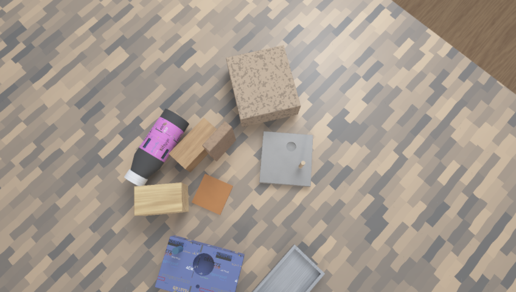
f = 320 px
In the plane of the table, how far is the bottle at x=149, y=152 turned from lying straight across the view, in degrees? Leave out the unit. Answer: 60
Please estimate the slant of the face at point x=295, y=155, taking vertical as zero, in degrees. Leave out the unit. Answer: 90
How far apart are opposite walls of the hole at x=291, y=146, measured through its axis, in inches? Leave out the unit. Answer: 0.6
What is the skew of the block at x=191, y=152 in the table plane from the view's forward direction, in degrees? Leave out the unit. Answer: 43
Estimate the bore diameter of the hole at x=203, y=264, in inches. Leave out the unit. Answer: 1.1
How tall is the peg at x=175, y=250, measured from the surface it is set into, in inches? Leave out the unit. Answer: 1.0
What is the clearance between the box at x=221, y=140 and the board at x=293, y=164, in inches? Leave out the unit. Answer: 1.6
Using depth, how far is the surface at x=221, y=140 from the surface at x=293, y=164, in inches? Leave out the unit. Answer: 4.7
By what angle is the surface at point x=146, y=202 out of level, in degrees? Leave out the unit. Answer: 0
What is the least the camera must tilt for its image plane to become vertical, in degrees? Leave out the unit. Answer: 77
